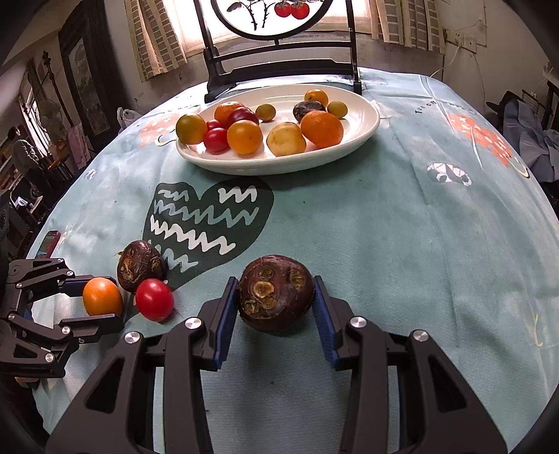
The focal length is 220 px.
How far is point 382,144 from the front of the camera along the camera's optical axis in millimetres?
210

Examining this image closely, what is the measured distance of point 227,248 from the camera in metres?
0.16

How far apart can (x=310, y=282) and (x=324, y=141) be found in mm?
141

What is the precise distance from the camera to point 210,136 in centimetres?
22.5

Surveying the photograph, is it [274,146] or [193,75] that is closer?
[274,146]

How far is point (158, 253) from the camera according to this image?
155 millimetres

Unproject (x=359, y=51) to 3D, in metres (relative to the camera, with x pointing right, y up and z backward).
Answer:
(0.392, 0.839, -0.707)

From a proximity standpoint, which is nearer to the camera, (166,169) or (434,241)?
(434,241)

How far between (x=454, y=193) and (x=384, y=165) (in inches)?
3.01

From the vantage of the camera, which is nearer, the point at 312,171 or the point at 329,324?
the point at 329,324

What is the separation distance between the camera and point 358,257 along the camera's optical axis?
5.36 inches

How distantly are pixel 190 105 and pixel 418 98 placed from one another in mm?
513

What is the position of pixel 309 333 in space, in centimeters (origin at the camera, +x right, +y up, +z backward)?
(1.9, -6.1, -11.2)

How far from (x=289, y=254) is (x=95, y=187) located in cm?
38.2

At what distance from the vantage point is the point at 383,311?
0.360ft

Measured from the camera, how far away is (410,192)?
0.16m

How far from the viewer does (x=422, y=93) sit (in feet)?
1.02
